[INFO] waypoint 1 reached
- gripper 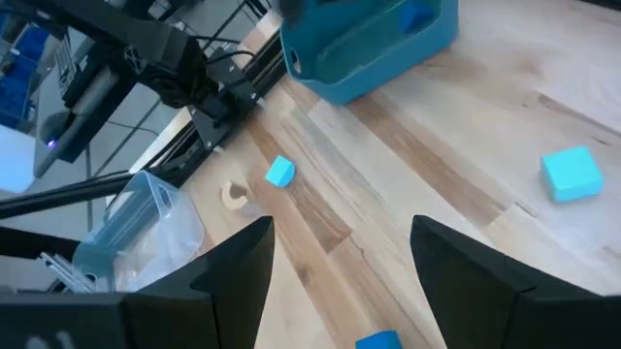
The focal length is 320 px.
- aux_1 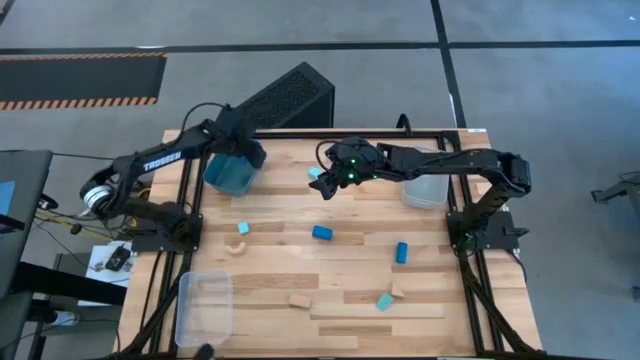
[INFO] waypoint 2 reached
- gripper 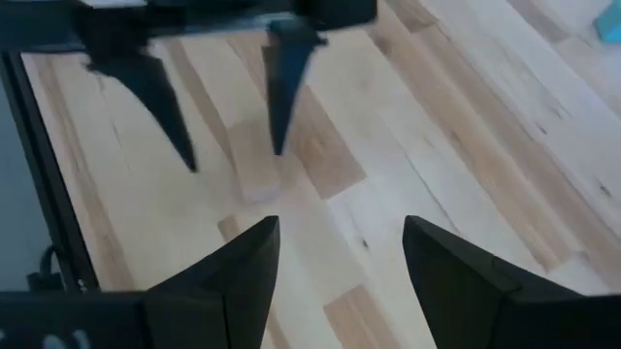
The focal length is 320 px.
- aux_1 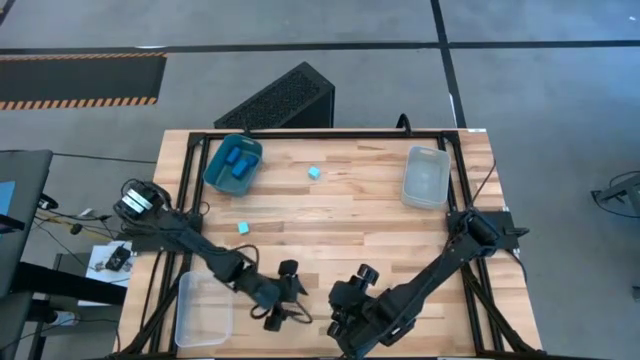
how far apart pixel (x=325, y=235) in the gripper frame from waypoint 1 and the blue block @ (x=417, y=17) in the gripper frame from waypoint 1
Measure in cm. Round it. 29 centimeters
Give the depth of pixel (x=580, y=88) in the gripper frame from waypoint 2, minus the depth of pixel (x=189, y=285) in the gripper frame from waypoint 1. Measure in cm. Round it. 27 centimeters
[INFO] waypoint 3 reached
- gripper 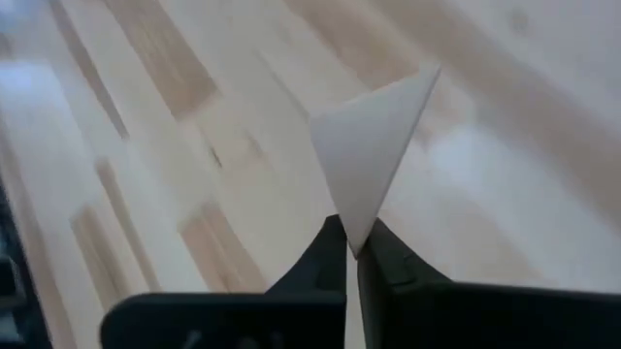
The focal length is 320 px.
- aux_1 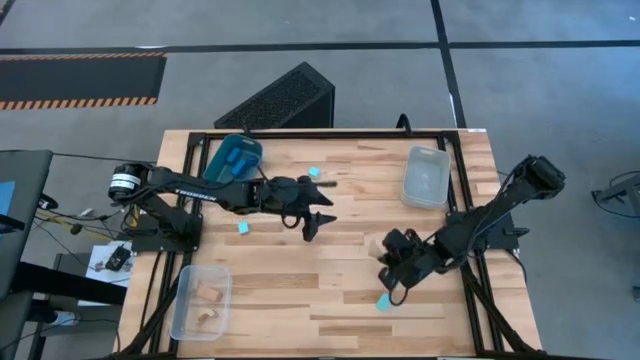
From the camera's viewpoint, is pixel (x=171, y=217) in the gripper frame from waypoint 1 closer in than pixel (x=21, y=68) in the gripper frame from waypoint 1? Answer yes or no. yes
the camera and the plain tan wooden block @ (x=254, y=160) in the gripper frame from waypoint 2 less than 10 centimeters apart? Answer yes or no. no
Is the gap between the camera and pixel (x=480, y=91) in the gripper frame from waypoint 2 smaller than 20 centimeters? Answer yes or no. no
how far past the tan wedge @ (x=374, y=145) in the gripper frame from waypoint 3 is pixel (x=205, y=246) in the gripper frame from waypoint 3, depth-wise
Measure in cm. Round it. 14 centimeters
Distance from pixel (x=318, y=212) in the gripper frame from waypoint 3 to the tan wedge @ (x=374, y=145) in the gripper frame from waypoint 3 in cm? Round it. 12 centimeters
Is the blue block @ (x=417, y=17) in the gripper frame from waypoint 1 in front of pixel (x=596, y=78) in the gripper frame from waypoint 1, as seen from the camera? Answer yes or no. no
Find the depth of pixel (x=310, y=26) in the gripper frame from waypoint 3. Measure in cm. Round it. 25 centimeters
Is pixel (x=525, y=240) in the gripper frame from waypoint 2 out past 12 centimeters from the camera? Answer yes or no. yes
